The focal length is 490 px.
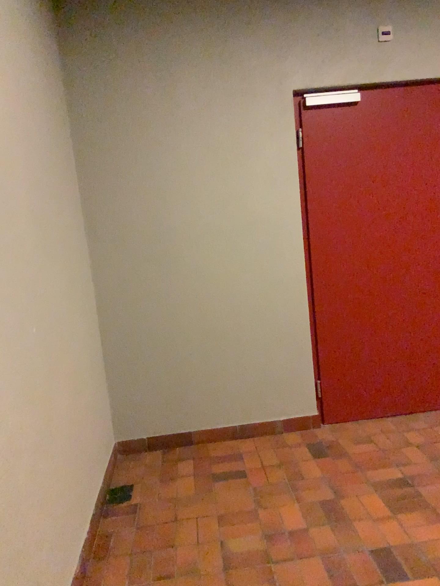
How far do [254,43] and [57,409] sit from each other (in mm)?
2359

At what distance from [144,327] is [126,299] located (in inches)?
8.3

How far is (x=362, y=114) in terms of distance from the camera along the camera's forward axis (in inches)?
121

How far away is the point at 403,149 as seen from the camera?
123 inches

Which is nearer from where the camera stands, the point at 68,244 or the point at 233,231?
the point at 68,244

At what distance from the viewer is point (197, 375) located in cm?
318

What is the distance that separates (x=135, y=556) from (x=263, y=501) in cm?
68

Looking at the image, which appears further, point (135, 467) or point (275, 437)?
point (275, 437)

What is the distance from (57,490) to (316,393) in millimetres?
1913

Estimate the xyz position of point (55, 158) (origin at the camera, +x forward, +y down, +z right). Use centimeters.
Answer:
(243, -64, -82)

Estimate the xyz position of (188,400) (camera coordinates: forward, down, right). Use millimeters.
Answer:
(3197, 750, -204)

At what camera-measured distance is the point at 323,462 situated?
2.81m

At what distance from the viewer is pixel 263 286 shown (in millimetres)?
3131

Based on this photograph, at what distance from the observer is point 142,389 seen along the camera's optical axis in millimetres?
3152

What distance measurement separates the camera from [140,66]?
2.90m

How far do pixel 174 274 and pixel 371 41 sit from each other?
1.89 meters

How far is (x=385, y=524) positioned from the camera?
221cm

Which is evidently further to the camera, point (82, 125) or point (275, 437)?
point (275, 437)

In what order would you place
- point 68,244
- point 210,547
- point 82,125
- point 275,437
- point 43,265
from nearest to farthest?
point 43,265
point 210,547
point 68,244
point 82,125
point 275,437

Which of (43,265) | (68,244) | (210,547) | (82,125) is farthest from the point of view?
(82,125)

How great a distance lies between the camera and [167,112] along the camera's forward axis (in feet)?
9.68

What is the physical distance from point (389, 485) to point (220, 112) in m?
2.32

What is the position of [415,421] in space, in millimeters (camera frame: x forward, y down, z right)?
(3232, 895, 1300)
